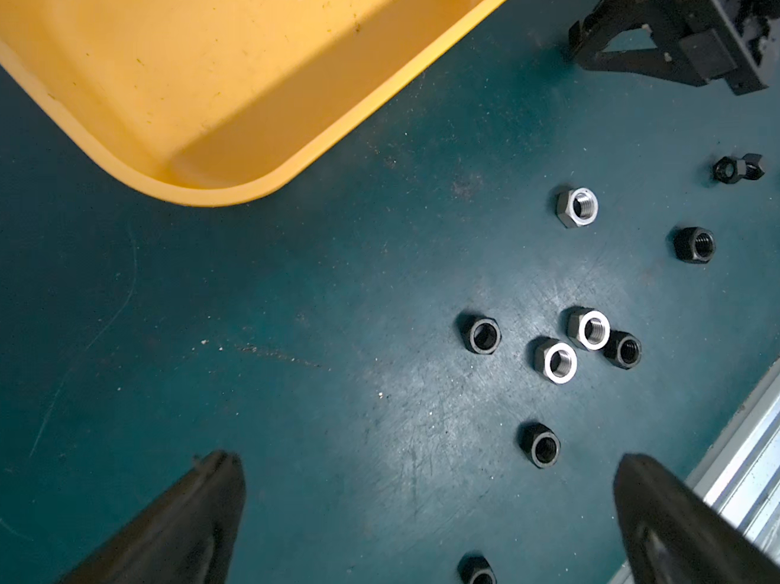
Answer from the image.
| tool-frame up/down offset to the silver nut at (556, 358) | Down 8.8 cm. |
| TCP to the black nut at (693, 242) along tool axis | 19.4 cm. |
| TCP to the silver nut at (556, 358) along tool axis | 14.0 cm. |
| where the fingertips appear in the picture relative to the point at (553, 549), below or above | Above. |
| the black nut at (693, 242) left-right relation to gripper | Right. |
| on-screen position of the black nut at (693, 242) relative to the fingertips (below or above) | Above. |
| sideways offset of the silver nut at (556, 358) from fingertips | Right 8.3 cm. |
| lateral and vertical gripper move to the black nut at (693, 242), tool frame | Right 18.9 cm and down 3.5 cm. |
